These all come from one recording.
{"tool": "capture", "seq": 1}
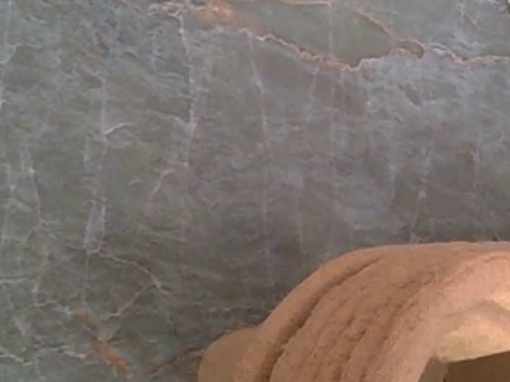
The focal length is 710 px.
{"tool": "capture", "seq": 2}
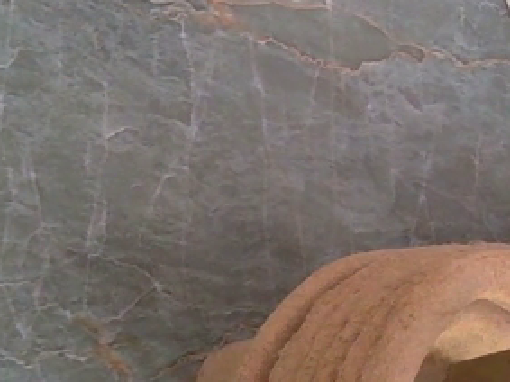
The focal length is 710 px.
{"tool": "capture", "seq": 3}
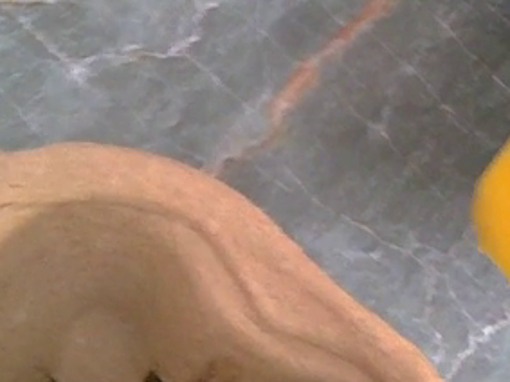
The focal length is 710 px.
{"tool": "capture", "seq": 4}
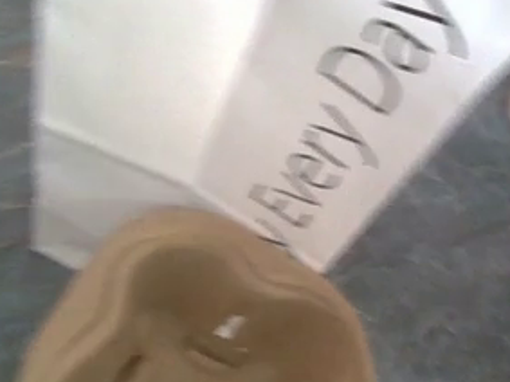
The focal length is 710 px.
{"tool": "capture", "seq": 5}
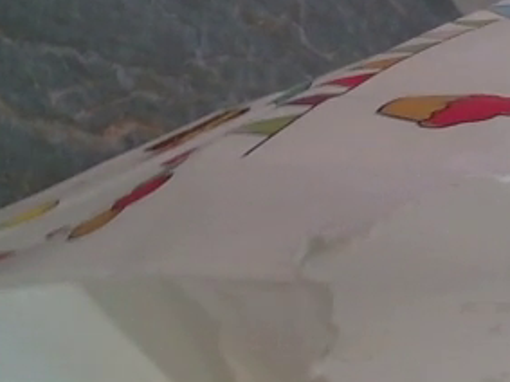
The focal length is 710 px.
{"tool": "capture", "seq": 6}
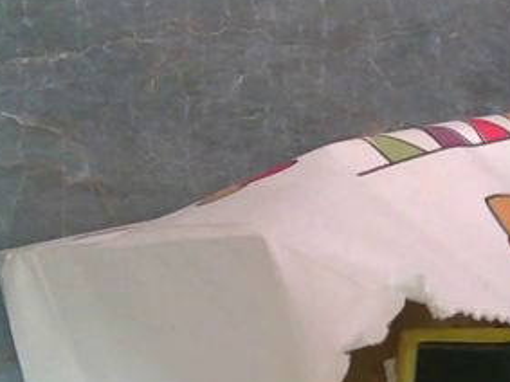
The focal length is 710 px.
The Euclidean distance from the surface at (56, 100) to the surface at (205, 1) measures 9.0 cm.
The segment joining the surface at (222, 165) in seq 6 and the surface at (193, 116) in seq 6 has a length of 2.7 cm.
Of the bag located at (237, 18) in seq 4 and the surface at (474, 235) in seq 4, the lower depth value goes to the bag located at (237, 18) in seq 4.
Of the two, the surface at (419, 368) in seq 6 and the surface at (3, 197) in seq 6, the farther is the surface at (3, 197) in seq 6.
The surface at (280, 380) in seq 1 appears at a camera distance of 11.1 cm.
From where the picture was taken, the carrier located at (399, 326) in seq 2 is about 10.8 cm away.
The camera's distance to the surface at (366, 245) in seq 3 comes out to 18.3 cm.
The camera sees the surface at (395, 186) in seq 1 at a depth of 21.1 cm.
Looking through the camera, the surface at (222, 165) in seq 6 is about 35.2 cm away.
